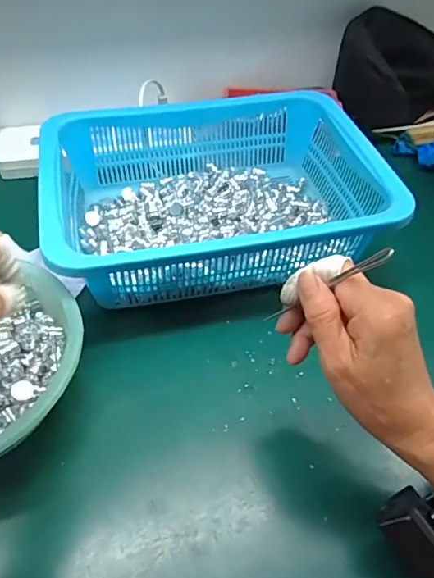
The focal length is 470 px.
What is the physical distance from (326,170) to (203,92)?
28.0 centimetres

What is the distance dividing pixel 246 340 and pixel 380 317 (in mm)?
187

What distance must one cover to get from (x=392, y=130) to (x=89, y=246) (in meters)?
0.436

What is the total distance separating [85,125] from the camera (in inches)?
19.91

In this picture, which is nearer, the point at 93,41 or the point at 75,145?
the point at 75,145

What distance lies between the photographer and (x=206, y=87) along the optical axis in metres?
0.704

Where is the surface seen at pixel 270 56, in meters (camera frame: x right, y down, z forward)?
(0.074, -0.324, 0.659)

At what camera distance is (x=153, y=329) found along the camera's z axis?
1.443 ft

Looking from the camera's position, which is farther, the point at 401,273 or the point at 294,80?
the point at 294,80

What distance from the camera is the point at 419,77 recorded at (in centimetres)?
67.5

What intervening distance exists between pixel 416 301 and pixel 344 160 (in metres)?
0.203

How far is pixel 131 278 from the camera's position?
40.4 centimetres

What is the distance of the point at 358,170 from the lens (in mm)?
474

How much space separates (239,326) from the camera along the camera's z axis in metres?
0.433

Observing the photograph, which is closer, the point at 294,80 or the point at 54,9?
the point at 54,9

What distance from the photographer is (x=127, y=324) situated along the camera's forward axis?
0.440 metres

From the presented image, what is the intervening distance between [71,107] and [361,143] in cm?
42.8

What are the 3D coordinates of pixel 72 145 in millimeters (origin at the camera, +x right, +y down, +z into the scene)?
(-153, -152, 501)

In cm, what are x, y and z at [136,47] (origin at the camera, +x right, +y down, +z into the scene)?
(-11.3, -33.9, 66.6)

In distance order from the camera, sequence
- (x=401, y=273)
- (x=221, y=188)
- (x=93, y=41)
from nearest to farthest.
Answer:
1. (x=221, y=188)
2. (x=401, y=273)
3. (x=93, y=41)

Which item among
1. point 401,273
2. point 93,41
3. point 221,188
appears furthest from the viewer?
point 93,41

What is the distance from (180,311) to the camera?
0.458 m

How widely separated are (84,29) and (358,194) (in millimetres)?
435
